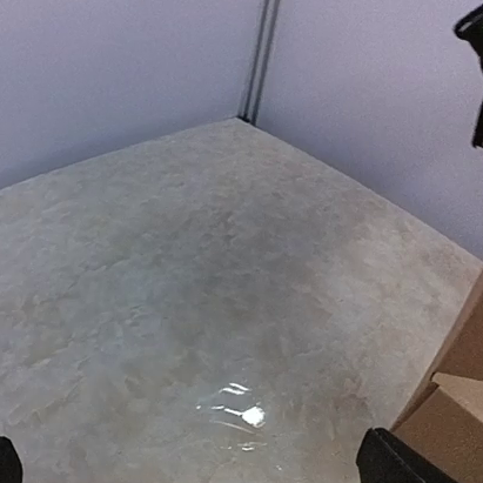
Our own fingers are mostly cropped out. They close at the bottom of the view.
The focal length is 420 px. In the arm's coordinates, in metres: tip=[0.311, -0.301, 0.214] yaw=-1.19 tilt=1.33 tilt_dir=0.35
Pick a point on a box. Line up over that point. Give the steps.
Box: at (480, 415)
Going straight down, the gripper lands: below the picture
Error right in the picture ≈ 0.121 m
Error up in the picture ≈ 0.016 m
Picture right, in the arm's axes = (cos(yaw), sin(yaw)) = (cos(-1.19), sin(-1.19)) = (0.372, -0.928)
Picture up, in the arm's axes = (-sin(yaw), cos(yaw)) = (0.928, 0.372)
Move = error right × picture right + error up × picture up = 0.121 × (0.372, -0.928) + 0.016 × (0.928, 0.372) = (0.060, -0.106) m
Target = tip + move = (0.311, -0.301) + (0.060, -0.106) = (0.371, -0.407) m
Distance to move = √(0.060² + (-0.106)²) = 0.122 m
Lined up already (within 0.02 m)? 0.122 ≥ 0.02, so no
